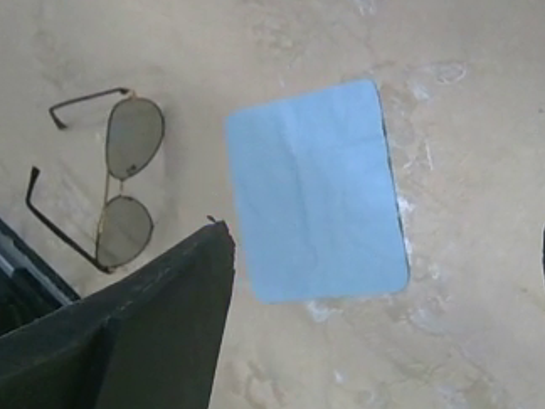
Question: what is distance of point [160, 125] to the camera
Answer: 54.1 cm

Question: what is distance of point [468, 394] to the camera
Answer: 40.0 cm

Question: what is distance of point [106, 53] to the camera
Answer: 58.0 cm

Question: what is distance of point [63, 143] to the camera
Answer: 63.1 cm

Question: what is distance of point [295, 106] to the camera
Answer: 45.9 cm

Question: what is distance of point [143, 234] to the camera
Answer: 56.4 cm

